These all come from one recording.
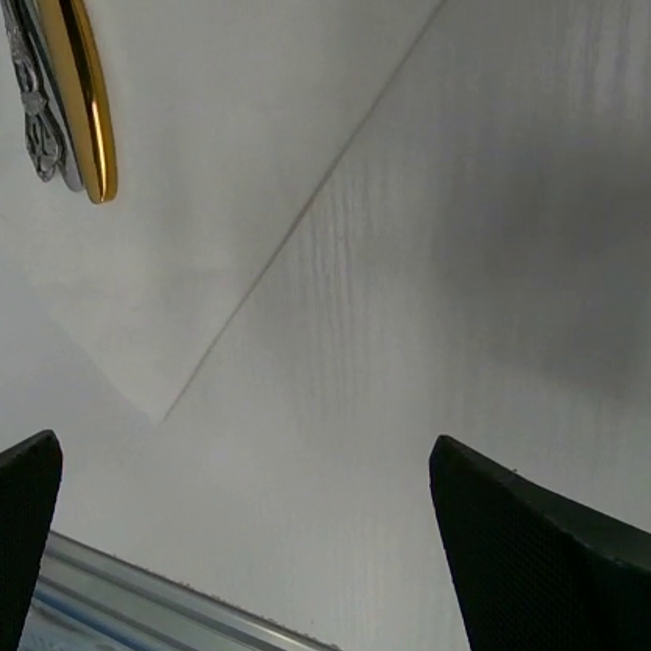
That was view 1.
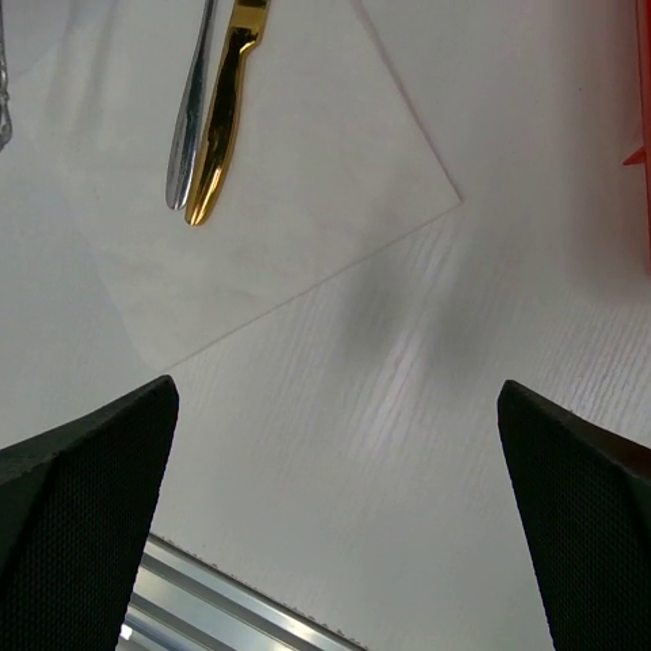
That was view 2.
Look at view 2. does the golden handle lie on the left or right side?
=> Left.
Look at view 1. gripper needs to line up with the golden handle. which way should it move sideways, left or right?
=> Left.
